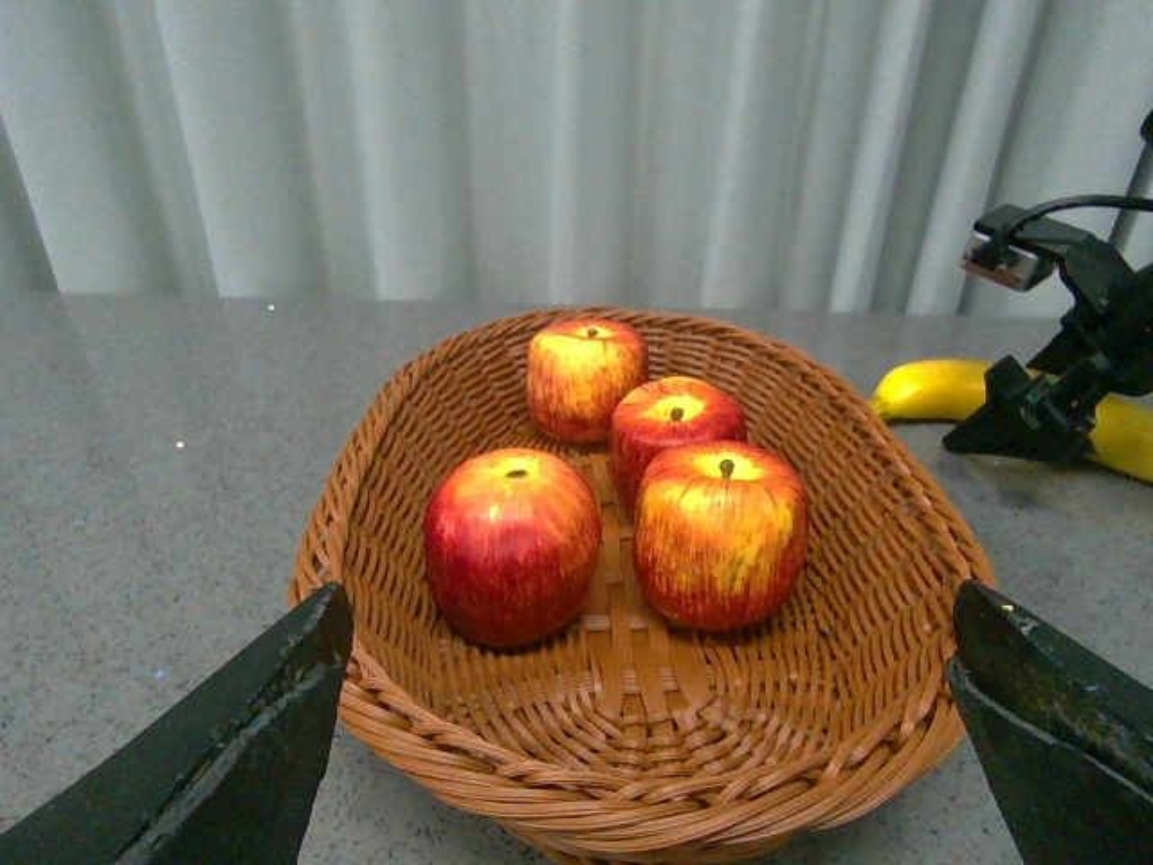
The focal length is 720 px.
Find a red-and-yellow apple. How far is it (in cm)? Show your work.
Position in the image: (514, 518)
Opposite edges: (512, 449), (512, 644)
Span in pixels = 644 - 449 = 195 px
True span: about 7.4 cm
Depth = focal length * true span / span in pixels = 720 * 7.4 / 195 = 27.3 cm
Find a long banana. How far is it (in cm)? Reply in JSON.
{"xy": [943, 388], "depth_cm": 47.7}
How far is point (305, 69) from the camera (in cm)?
61.6
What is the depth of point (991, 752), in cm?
8.9
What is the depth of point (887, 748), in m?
0.179
